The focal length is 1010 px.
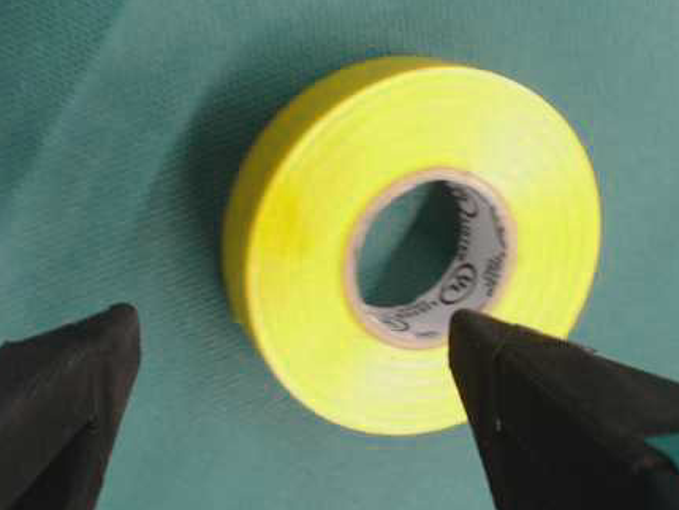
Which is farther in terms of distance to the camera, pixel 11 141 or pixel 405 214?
pixel 405 214

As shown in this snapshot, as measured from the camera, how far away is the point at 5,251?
0.184 metres

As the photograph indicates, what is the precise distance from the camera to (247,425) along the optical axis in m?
0.214

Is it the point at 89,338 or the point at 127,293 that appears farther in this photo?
the point at 127,293

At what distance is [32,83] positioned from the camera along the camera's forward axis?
0.584ft

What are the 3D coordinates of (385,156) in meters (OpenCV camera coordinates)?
(0.008, -0.018, 0.186)

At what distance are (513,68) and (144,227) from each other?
3.27 inches

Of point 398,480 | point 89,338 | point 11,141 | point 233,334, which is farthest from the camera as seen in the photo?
point 398,480

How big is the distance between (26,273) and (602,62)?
12.8cm

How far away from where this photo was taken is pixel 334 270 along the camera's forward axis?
18.8 centimetres

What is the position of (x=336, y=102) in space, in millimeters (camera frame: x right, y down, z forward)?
(-1, -27, 181)

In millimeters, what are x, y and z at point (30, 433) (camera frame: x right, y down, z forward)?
(-36, 21, 114)

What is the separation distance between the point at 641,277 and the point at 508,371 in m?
0.112

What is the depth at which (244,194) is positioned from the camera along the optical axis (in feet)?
0.620

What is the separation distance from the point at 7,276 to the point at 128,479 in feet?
0.168

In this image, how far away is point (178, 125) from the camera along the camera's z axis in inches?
7.49

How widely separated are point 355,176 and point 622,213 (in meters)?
0.079

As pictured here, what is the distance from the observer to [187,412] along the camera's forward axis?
208 millimetres

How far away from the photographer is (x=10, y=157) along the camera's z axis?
180 millimetres

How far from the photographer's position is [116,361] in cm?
14.9

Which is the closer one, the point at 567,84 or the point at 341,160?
the point at 341,160

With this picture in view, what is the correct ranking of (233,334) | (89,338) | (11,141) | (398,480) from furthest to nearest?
(398,480) → (233,334) → (11,141) → (89,338)

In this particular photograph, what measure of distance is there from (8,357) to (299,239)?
0.067 m
